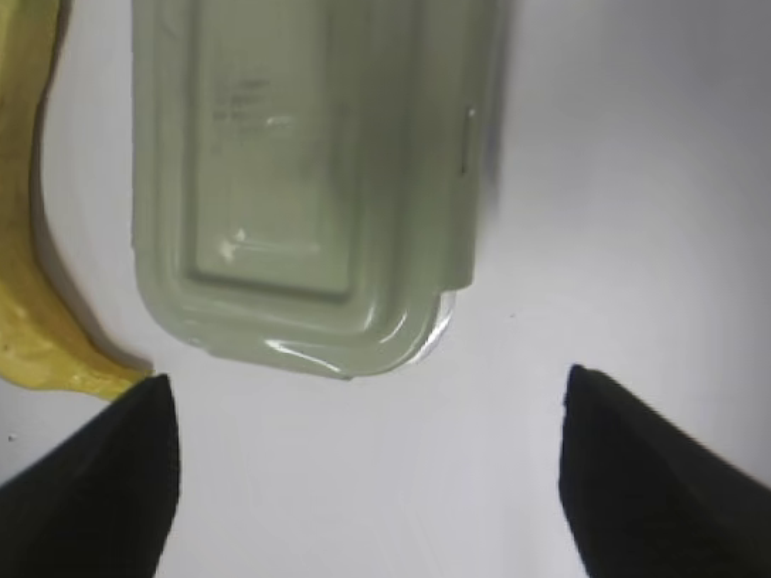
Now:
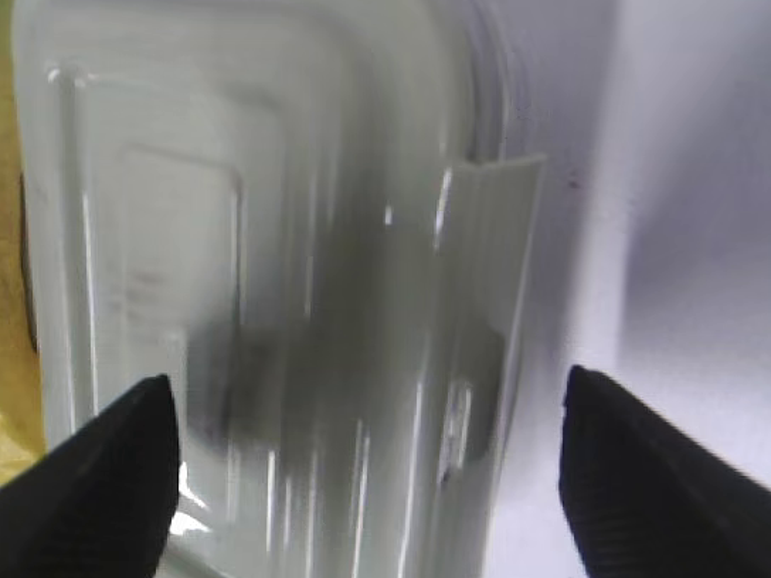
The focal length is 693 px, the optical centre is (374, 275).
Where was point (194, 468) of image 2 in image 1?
[287, 213]
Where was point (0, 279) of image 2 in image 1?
[17, 197]
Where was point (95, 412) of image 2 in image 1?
[197, 202]
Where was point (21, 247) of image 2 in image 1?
[30, 173]
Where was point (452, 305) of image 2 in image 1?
[463, 59]
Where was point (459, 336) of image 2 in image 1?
[466, 81]
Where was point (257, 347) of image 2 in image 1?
[340, 108]
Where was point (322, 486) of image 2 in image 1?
[387, 190]
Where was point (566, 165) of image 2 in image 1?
[490, 34]
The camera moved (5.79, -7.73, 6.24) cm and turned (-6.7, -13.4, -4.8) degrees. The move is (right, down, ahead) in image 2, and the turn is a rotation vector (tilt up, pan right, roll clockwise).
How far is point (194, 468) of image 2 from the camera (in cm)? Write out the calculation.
Match in image 1: (287, 213)
Lens distortion: small
Without the rotation = (287, 213) rotated by (6.7, 13.4, 4.8) degrees = (459, 130)
Disparity in y = 130 - 468 = -338 px
Pixels from centre = 130 - 275 = -145 px
Depth = (focal length * move down - pixels from centre * move ahead) / disparity = (693 * (-7.73) - (-145) * 6.24) / (-338) = (-5356.89 - (-904.8)) / (-338) = -4452.09 / (-338) = 13.2 cm
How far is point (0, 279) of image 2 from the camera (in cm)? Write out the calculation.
Match in image 1: (17, 197)
Lens distortion: small
Without the rotation = (17, 197) rotated by (6.7, 13.4, 4.8) degrees = (208, 102)
Disparity in x = 208 - 0 = 208 px
Pixels from centre = 208 - 374 = -166 px
Depth = (focal length * move right - pixels from centre * move ahead) / disparity = (693 * 5.79 - (-166) * 6.24) / 208 = (4012.47 - (-1035.84)) / 208 = 5048.31 / 208 = 24.3 cm
